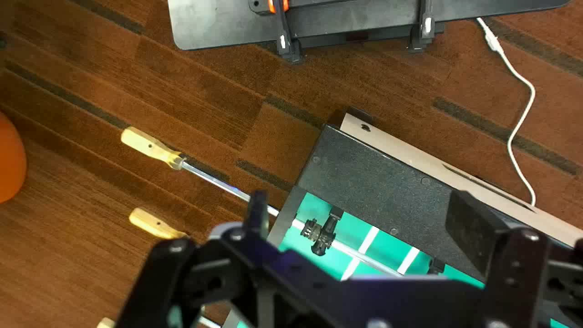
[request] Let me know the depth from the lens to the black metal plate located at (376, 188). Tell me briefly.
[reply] Maybe 54.9 cm.
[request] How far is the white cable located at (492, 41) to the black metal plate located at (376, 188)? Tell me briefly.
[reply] It's about 107.3 cm.
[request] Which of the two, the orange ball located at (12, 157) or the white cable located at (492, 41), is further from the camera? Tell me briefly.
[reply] That's the orange ball.
